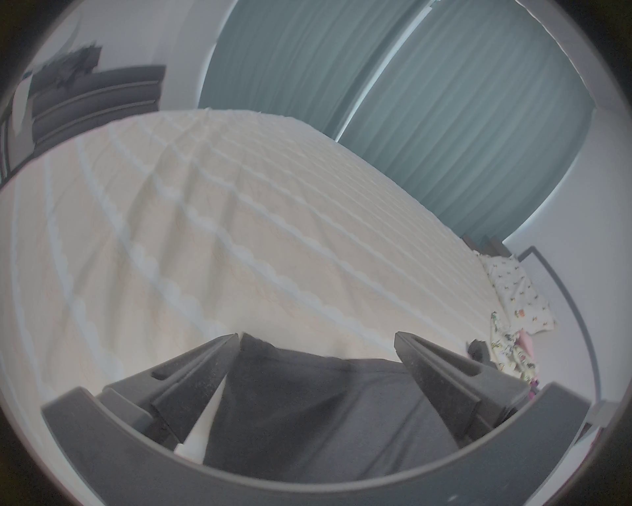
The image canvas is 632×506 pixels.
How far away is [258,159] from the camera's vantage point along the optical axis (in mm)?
321

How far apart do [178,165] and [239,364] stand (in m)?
0.28

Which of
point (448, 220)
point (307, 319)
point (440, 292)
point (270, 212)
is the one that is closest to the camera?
point (307, 319)

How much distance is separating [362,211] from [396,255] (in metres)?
0.12

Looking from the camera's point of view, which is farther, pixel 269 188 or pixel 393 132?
pixel 393 132

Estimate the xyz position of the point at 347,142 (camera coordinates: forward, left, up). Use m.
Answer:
(1.165, -0.240, 0.850)

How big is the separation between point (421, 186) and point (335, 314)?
1428 mm

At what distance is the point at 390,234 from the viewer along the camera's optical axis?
38.0cm

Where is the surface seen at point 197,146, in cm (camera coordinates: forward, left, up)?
(25.0, 22.5, 20.3)

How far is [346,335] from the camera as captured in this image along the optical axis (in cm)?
16.3

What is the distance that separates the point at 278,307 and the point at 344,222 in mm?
208

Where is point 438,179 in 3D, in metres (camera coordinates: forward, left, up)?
(1.096, -0.965, 0.580)

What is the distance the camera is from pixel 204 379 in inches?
2.19

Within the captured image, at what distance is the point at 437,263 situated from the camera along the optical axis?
0.43 m

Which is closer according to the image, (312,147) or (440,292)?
(440,292)

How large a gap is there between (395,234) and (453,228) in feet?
4.58

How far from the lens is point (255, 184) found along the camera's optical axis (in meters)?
0.26

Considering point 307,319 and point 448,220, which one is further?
point 448,220

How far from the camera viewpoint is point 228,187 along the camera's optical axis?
0.22m

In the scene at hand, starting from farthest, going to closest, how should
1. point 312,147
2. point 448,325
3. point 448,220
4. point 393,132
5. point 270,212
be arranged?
point 448,220, point 393,132, point 312,147, point 448,325, point 270,212

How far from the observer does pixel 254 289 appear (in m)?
0.15

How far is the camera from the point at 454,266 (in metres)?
0.51

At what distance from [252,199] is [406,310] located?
27.9 cm
